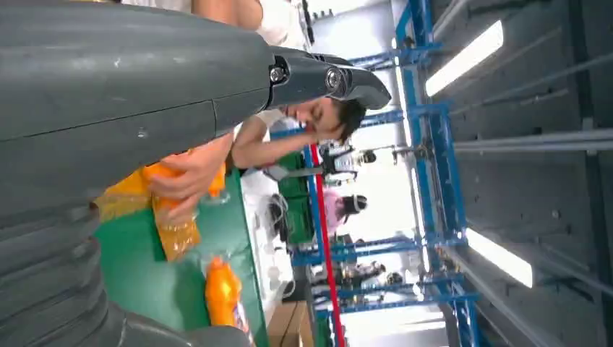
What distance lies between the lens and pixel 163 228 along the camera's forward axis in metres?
0.523

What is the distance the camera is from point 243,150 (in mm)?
899

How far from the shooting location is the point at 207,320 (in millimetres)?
632
